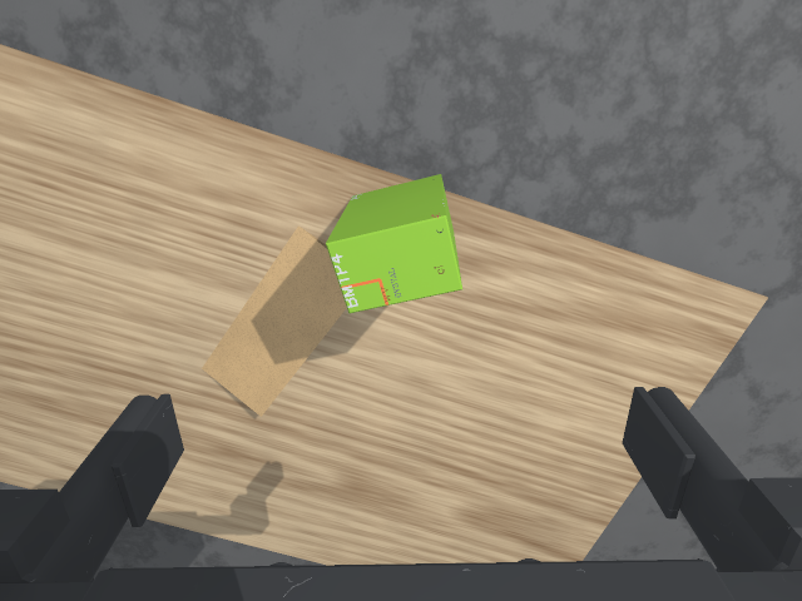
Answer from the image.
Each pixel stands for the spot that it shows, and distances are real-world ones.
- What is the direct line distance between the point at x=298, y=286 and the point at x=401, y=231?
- 13.3 cm
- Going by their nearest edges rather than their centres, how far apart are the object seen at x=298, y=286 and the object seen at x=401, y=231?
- 1.4 cm
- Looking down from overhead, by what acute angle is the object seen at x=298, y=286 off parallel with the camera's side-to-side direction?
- 53°
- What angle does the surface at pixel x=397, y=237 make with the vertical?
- 90°
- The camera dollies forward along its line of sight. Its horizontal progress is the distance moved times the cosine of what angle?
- 65°
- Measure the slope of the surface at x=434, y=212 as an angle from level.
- 89°
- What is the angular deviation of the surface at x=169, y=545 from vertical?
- 90°
